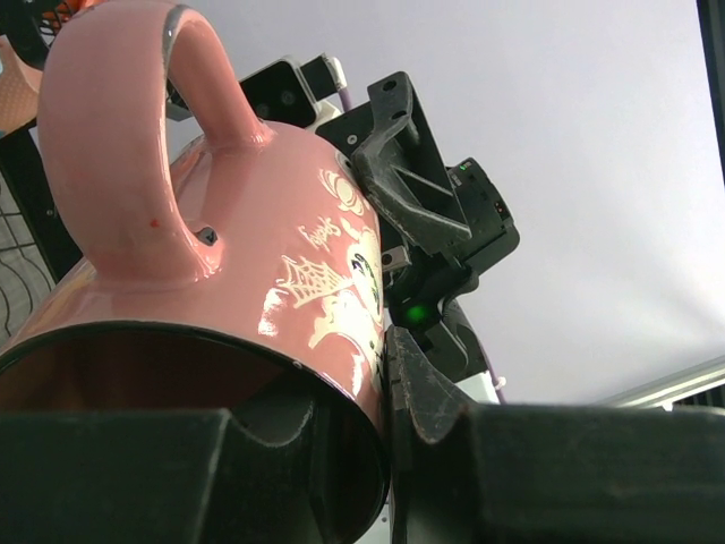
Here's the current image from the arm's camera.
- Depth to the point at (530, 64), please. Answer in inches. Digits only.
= 26.3
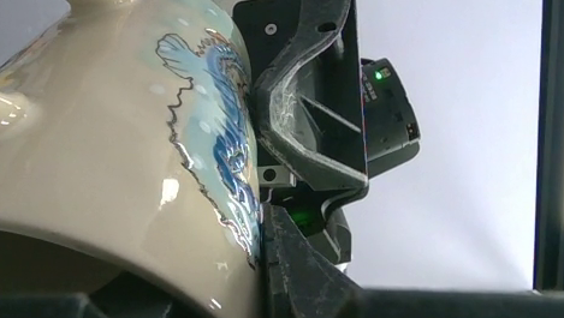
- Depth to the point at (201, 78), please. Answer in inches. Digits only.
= 5.1
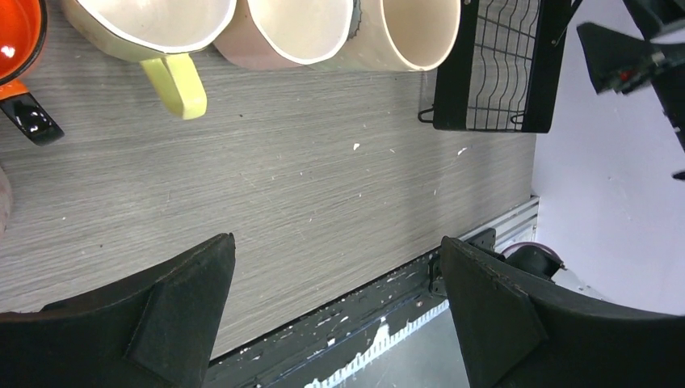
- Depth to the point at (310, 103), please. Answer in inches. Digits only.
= 14.7
